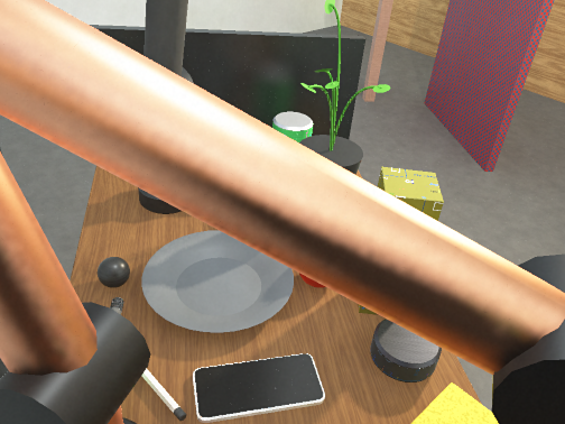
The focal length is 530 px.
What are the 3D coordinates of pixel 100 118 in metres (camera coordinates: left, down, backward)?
(0.089, -0.046, -0.263)

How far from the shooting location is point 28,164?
2.499 meters

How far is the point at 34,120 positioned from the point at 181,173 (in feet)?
0.259

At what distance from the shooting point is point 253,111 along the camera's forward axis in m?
1.081

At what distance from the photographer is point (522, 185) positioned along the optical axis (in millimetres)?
2706

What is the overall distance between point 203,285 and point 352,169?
315 mm

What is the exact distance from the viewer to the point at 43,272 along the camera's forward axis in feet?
1.200

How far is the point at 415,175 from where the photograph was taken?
2.185 feet

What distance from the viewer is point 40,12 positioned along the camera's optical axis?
267 millimetres

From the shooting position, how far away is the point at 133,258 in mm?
795

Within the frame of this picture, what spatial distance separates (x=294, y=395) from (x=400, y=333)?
157 mm

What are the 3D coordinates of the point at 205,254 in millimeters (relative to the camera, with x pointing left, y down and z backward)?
(116, 64, -804)

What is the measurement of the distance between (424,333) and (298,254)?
0.087 m

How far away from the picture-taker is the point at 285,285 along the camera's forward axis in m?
0.745

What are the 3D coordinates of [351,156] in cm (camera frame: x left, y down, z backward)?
(-11.7, -9.4, -89.5)

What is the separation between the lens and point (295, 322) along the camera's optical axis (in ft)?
2.341
